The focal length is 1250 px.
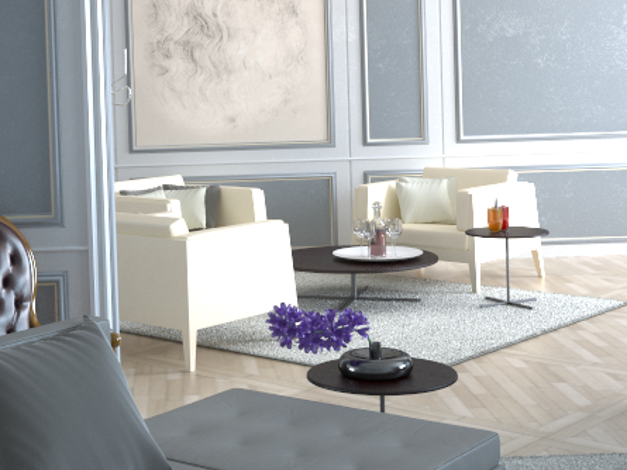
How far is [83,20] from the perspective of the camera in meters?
4.05

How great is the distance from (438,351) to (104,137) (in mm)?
2007

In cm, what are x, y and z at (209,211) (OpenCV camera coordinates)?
(-61, -13, 726)

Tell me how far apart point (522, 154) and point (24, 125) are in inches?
178

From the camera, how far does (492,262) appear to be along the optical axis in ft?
26.1

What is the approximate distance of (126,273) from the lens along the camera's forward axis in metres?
5.44

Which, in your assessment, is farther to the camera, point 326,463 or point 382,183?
point 382,183

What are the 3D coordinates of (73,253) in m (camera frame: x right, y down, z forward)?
(-0.80, 0.07, 4.16)

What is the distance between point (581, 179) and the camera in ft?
26.5

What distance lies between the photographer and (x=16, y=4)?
13.2 feet

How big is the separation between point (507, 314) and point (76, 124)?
288cm

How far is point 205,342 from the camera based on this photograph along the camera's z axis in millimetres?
5731

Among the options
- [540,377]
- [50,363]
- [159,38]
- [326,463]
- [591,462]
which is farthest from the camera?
[159,38]

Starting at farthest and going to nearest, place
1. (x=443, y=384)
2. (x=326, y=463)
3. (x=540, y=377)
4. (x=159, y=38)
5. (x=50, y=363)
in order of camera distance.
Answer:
(x=159, y=38)
(x=540, y=377)
(x=443, y=384)
(x=326, y=463)
(x=50, y=363)

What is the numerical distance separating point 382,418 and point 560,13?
5.27 m

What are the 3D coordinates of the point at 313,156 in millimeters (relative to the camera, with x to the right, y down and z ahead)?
(-1, -492, 7872)

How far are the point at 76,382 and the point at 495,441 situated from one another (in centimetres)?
102

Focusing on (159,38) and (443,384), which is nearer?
(443,384)

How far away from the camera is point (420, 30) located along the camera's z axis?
7840mm

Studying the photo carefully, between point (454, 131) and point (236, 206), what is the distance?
5.16ft

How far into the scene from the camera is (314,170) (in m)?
7.88

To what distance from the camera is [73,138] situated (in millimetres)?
4110

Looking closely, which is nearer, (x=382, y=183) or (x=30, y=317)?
(x=30, y=317)
